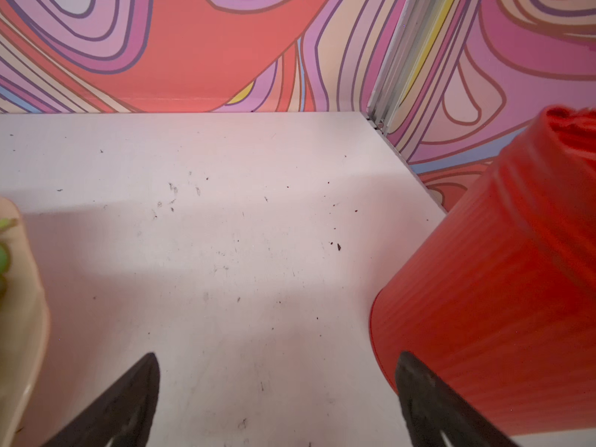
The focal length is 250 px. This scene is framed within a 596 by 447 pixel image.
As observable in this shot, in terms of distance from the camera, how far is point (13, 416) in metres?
0.09

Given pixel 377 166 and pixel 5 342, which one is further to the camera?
pixel 377 166

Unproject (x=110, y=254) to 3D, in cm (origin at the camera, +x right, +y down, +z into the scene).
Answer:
(-16.0, 2.5, 19.9)

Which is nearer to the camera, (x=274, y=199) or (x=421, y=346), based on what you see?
(x=421, y=346)

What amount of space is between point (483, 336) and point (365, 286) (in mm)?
112

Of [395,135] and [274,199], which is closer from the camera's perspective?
[274,199]

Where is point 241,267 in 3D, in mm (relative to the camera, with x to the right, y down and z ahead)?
(-51, 36, 216)

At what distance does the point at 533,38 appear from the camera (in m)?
0.28

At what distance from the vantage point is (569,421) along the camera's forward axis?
11.3cm

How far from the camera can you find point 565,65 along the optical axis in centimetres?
25.6

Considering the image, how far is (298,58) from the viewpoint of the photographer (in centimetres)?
39.0

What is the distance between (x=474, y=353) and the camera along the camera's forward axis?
0.12 meters

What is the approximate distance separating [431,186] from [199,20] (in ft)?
1.32

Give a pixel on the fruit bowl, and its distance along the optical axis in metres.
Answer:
(21, 332), 0.119 metres

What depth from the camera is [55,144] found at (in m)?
0.27

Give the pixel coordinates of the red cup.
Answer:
(530,289)

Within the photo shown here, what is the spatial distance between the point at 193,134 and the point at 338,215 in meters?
0.22

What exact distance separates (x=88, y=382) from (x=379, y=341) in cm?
19.3

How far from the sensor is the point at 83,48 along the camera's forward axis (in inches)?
11.88
